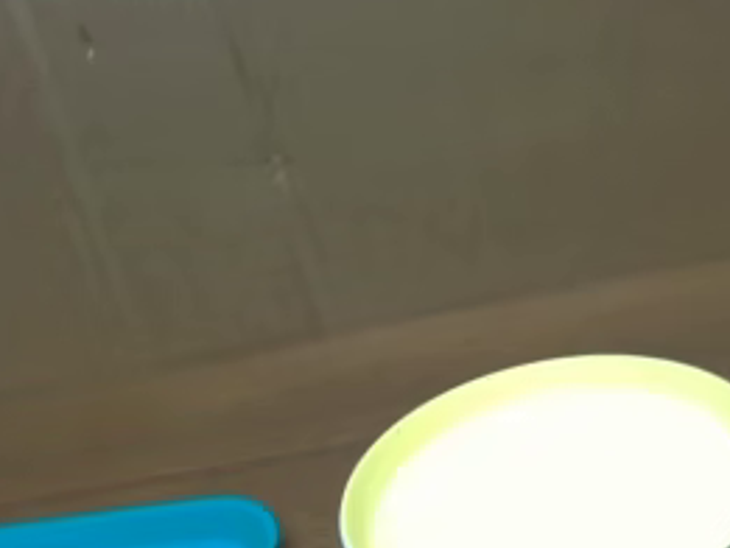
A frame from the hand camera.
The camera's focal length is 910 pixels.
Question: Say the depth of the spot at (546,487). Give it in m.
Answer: 0.407m

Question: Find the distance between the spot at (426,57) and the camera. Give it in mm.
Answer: 585mm

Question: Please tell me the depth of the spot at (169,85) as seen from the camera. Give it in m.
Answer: 0.618m

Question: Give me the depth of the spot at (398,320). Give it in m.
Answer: 0.654m

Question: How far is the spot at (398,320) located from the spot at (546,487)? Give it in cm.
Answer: 26.2cm

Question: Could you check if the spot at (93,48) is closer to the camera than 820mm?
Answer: Yes

